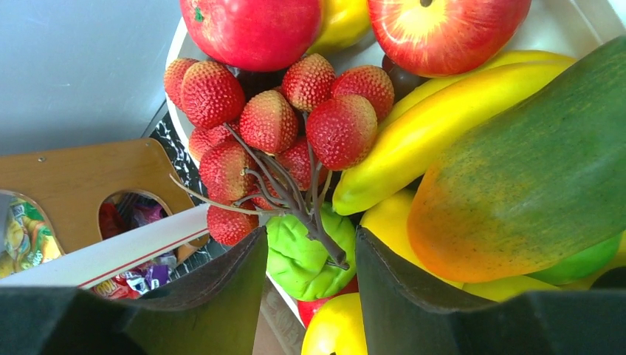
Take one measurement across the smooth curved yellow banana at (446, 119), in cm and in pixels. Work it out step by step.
Real size ≈ 12.0 cm
Edge pixels: (333, 201), (524, 63)
Size in the image = sqrt((524 - 333)^2 + (201 - 63)^2) = 236 px
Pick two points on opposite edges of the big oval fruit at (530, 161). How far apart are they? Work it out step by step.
Real size ≈ 5.9 cm
Edge pixels: (500, 113), (586, 248)
Size in the image = sqrt((586 - 500)^2 + (248 - 113)^2) = 160 px
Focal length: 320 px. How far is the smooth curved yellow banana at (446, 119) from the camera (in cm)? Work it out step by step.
Depth = focal length * real size / size in the image = 320 * 12.0 / 236 = 16.3 cm
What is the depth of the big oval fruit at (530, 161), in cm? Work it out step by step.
Depth = focal length * real size / size in the image = 320 * 5.9 / 160 = 11.8 cm
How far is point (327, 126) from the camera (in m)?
0.159
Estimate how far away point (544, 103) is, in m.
0.115
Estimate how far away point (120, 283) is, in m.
0.556
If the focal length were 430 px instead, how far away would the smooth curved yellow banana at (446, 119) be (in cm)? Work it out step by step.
Depth = focal length * real size / size in the image = 430 * 12.0 / 236 = 21.9 cm
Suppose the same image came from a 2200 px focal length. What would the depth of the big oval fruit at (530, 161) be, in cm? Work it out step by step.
Depth = focal length * real size / size in the image = 2200 * 5.9 / 160 = 81.1 cm
